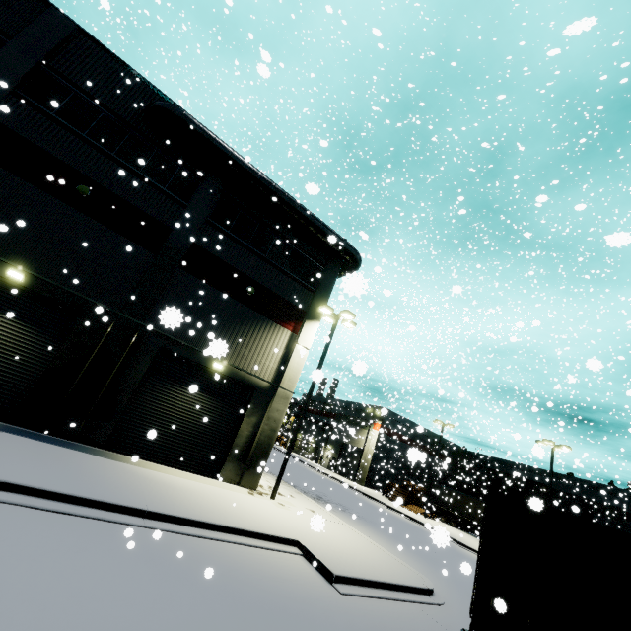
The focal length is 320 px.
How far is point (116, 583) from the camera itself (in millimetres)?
5434

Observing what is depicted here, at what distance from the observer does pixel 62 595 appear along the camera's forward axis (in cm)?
472

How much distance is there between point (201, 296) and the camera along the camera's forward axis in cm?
1499

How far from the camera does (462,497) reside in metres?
38.6

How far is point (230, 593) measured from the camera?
6449 mm

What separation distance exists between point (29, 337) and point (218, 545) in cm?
1017

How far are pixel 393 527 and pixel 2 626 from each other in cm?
2250

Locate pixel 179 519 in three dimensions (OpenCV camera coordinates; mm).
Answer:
(-3683, 5531, 8570)

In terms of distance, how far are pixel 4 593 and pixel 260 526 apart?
7113 millimetres

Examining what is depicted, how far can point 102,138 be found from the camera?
1356cm

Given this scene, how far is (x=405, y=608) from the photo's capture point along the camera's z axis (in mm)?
9031

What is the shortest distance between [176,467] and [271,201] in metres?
13.5

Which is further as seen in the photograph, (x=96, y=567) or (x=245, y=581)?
(x=245, y=581)

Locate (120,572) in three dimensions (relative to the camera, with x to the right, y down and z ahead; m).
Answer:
(-3.56, 4.70, 5.77)

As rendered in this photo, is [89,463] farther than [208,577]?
Yes

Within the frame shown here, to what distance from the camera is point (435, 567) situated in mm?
15125

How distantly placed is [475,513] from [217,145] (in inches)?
1754

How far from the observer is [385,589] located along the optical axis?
9.63m

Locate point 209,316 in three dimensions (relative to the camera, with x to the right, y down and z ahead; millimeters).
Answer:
(-5068, 71, 15086)

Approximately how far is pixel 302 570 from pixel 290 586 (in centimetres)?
133

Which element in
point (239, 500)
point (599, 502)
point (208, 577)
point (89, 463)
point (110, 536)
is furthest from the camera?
point (599, 502)

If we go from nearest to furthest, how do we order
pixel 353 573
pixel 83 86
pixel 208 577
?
pixel 208 577 < pixel 353 573 < pixel 83 86
